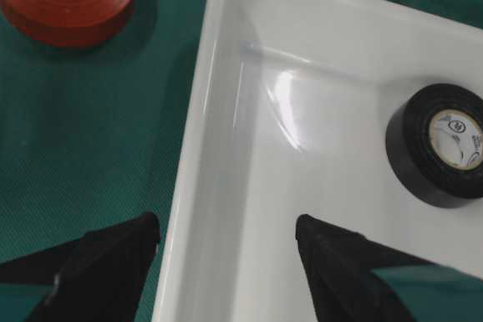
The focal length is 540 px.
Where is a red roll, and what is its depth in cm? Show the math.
Position in the image: (65, 16)
Edge pixels: (12, 23), (124, 23)
Apparent size = 124 - 12 = 112 px
Real size ≈ 5.7 cm
Distance = focal length × real size / apparent size = 540 × 5.7 / 112 = 27.5 cm
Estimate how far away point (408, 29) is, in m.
0.302
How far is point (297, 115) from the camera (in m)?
0.307
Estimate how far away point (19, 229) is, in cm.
25.4
